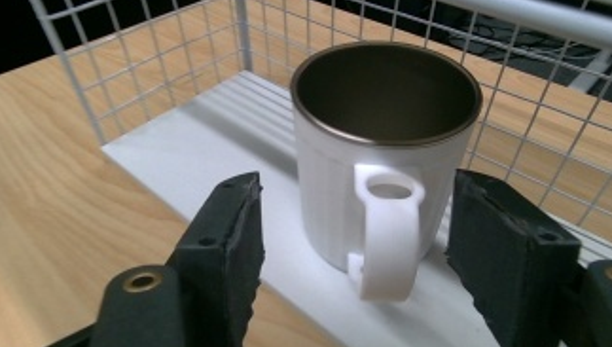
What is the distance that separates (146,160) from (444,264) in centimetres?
22.0

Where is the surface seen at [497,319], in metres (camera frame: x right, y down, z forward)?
(0.038, 0.029, 0.080)

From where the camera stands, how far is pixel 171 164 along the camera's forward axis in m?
0.305

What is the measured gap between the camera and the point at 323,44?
472mm

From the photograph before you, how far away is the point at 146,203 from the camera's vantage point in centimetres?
29.8

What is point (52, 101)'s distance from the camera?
39.7 centimetres

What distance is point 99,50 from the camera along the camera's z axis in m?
0.471

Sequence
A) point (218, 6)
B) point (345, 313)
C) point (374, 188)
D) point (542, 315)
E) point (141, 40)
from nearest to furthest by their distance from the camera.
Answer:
point (542, 315) → point (374, 188) → point (345, 313) → point (141, 40) → point (218, 6)

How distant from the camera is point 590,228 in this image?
27.2 centimetres

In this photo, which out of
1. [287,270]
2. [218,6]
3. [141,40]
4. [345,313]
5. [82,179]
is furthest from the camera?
[218,6]

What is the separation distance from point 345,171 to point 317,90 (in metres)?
0.062

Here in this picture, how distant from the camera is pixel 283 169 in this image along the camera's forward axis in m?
0.297

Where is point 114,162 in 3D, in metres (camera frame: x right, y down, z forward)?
(-0.142, -0.008, 0.311)

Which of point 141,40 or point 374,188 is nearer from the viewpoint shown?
point 374,188

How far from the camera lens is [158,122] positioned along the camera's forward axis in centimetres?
34.3

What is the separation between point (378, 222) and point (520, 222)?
78 mm

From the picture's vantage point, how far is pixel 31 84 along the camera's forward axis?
1.378 feet

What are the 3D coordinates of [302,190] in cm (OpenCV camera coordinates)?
(-0.2, 0.9, 22.2)

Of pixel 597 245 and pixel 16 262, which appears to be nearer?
pixel 597 245

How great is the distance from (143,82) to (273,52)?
141 millimetres

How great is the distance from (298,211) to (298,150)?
0.251 ft

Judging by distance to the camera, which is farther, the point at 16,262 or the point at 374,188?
the point at 16,262
